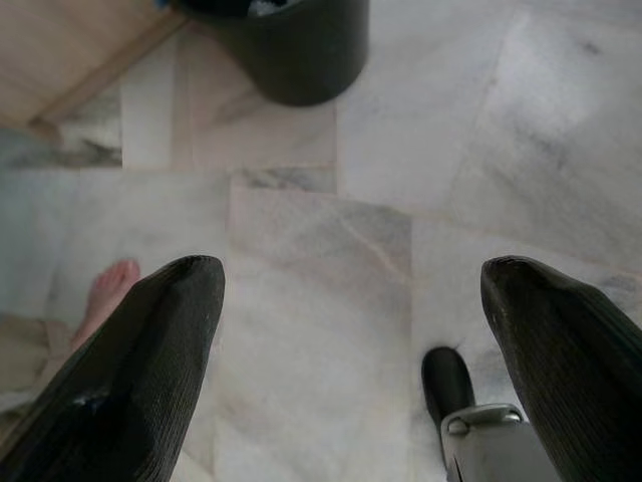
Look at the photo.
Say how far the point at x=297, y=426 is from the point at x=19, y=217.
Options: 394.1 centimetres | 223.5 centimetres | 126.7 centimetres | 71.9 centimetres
71.9 centimetres
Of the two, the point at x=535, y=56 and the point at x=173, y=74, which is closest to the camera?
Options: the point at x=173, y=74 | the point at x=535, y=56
the point at x=535, y=56
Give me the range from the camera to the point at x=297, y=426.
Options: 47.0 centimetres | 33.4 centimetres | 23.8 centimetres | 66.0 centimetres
66.0 centimetres
